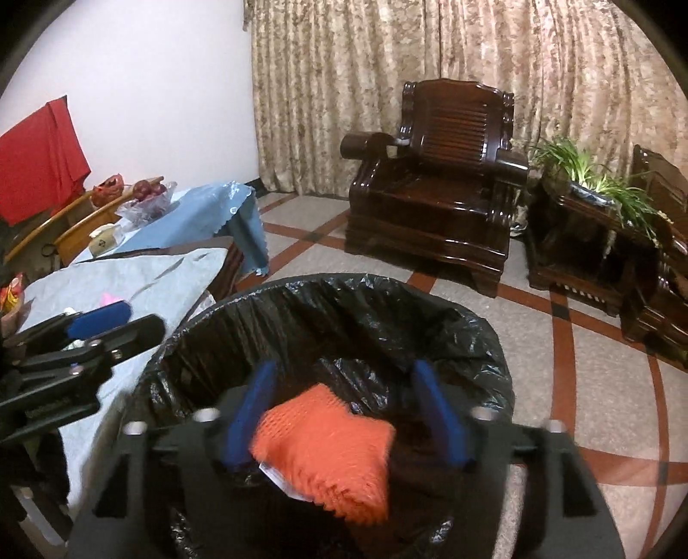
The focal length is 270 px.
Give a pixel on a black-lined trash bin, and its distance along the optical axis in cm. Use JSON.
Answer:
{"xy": [344, 301], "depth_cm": 32.0}

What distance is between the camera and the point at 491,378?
0.177 meters

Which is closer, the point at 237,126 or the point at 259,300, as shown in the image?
the point at 259,300

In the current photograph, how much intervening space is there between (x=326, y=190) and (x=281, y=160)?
0.559 m

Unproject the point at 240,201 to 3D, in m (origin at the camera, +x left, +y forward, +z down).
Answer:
(0.426, 0.980, -0.376)

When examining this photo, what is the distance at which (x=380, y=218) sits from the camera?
1195 millimetres

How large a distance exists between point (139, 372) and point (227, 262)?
26.2cm

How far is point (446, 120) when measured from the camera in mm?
1265

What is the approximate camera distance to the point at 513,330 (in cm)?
89.9

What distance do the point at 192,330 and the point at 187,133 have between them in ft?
7.201

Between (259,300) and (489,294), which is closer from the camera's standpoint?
(259,300)

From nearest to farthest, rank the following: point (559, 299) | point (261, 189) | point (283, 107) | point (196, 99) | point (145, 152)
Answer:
1. point (559, 299)
2. point (145, 152)
3. point (196, 99)
4. point (283, 107)
5. point (261, 189)

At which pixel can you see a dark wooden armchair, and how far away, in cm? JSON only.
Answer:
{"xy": [439, 189], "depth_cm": 119.9}

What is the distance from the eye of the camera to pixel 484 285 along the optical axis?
3.492ft

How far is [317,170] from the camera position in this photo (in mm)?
2150

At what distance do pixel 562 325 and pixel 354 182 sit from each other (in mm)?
1205

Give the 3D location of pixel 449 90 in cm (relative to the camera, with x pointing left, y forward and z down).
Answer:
(-64.3, 116.5, -123.9)

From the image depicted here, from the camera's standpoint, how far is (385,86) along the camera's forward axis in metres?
1.452

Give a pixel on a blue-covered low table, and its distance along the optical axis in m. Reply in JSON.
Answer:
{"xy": [194, 215], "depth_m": 0.722}

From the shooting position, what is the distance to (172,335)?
10.02 inches
